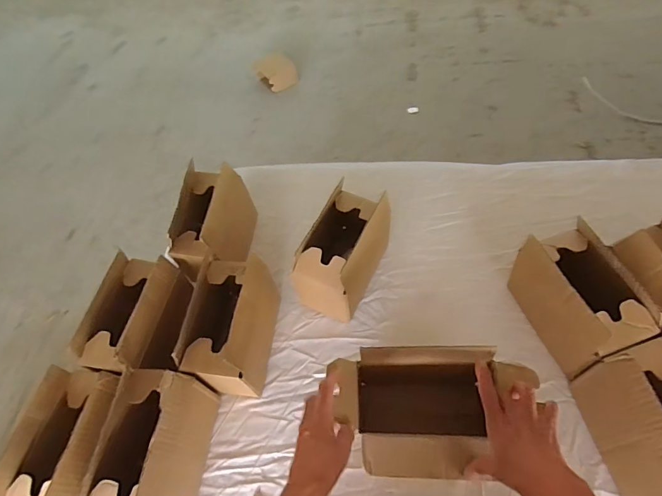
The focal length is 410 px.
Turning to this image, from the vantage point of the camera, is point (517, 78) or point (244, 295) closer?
point (244, 295)

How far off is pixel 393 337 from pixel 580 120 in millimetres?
1907

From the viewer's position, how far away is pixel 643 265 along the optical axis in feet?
1.839

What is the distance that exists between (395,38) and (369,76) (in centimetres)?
47.1

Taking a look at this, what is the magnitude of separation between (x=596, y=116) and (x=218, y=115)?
6.200 ft

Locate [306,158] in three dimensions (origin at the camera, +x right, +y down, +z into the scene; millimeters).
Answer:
(-108, -403, 1852)

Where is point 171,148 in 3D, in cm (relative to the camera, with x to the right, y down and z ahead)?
(-78.3, -49.0, 205.4)

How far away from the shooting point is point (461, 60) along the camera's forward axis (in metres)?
2.337

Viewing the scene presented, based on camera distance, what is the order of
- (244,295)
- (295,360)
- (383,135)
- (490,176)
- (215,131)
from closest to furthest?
(244,295), (295,360), (490,176), (383,135), (215,131)

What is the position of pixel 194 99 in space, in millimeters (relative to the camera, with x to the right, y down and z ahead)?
(-737, -804, 2251)

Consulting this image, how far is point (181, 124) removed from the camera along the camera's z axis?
217.9cm

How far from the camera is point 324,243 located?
2.106 feet

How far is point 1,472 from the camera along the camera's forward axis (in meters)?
0.518

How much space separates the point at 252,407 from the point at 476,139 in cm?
167.0

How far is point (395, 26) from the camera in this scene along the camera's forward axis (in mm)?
2559

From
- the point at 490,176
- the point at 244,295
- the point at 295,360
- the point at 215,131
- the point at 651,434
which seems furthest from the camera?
the point at 215,131

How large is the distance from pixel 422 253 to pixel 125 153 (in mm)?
1775

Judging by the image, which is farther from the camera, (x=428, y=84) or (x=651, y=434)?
(x=428, y=84)

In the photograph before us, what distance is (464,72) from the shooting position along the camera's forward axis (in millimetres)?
2204

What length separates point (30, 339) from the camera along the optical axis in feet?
5.051

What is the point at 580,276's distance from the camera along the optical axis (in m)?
0.560

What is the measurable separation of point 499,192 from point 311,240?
0.399 meters

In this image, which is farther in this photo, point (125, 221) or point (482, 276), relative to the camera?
point (125, 221)
